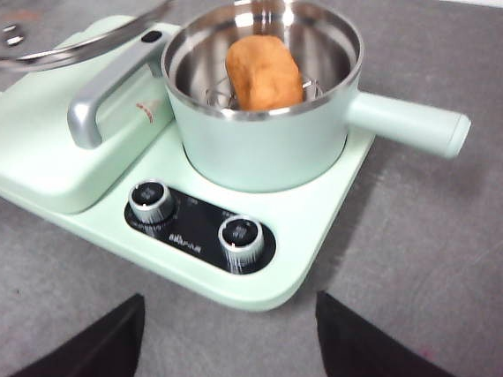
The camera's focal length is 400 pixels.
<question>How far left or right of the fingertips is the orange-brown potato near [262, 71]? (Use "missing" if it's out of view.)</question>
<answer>2.6 centimeters right</answer>
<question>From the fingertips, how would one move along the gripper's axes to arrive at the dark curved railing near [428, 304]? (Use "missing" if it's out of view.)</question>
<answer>missing</answer>
